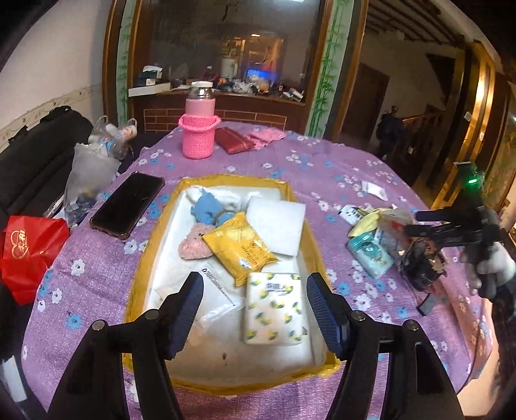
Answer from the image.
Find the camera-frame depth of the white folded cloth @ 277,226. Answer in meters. 0.248 meters
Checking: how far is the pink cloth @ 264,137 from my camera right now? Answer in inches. 21.6 inches
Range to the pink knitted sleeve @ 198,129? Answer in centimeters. 38.7 centimeters
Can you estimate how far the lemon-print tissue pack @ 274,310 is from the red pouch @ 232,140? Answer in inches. 18.2 inches
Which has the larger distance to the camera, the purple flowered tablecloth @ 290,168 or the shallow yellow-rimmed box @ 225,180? the purple flowered tablecloth
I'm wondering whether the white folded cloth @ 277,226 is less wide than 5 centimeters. no
